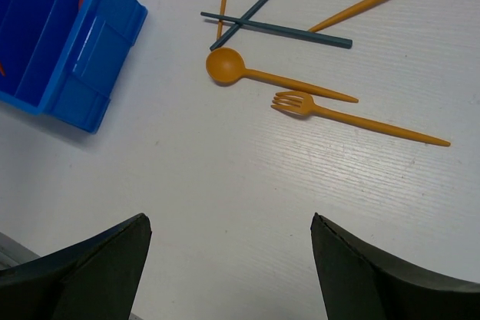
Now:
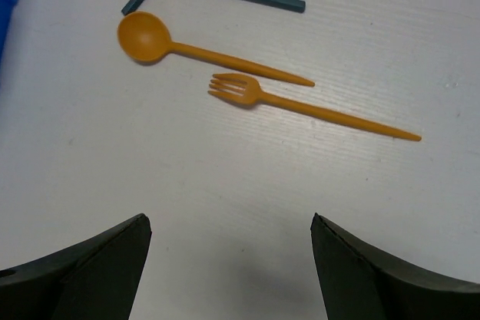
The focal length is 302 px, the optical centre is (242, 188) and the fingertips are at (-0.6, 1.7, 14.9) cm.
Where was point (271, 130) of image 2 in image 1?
[321, 136]
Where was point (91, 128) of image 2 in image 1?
[175, 133]
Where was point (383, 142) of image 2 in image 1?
[417, 147]
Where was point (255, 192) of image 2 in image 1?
[304, 187]
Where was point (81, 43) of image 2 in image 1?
[176, 70]
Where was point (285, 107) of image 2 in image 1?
[333, 118]
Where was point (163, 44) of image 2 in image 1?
[239, 70]
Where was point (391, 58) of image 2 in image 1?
[422, 82]
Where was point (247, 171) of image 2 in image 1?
[298, 169]
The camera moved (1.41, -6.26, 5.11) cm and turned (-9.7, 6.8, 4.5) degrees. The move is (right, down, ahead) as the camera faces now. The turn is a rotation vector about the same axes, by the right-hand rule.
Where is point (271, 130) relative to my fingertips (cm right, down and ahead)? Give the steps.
Same point in image 1: (321, 136)
Lens distortion: small
With the camera's turn undone = (321, 136) rotated by (9.7, -6.8, -4.5) degrees = (280, 78)
Parallax in y = 78 - 130 = -52 px
Pixels from centre = 78 - 188 = -110 px
Depth = (focal length * move down - pixels from centre * move ahead) / parallax = (302 * (-6.26) - (-110) * 5.11) / (-52) = (-1890.52 - (-562.1)) / (-52) = -1328.42 / (-52) = 25.5 cm
Right of the camera = (x - centre x) * depth / focal length = (271 - 242) * 25.5 / 302 = 2.4 cm
Down from the camera = (y - centre y) * depth / focal length = (130 - 188) * 25.5 / 302 = -4.9 cm
Offset = (right, down, depth) - fingertips = (2.4, -4.9, 25.5) - (-0.6, 1.7, 14.9) = (3.0, -6.6, 10.6) cm
If I closed now, would that point be between the fingertips? no
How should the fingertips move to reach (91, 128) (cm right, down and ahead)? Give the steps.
Same point in image 1: (175, 133)
Lens distortion: small
With the camera's turn undone = (175, 133) rotated by (9.7, -6.8, -4.5) degrees = (125, 82)
Parallax in y = 82 - 128 = -46 px
Pixels from centre = 82 - 188 = -106 px
Depth = (focal length * move down - pixels from centre * move ahead) / parallax = (302 * (-6.26) - (-106) * 5.11) / (-46) = (-1890.52 - (-541.66)) / (-46) = -1348.86 / (-46) = 29.3 cm
Right of the camera: about -14.8 cm
Down from the camera: about -5.9 cm
Offset = (right, down, depth) - fingertips = (-14.8, -5.9, 29.3) - (-0.6, 1.7, 14.9) = (-14.2, -7.6, 14.4) cm
If I closed now, would that point be between the fingertips? no
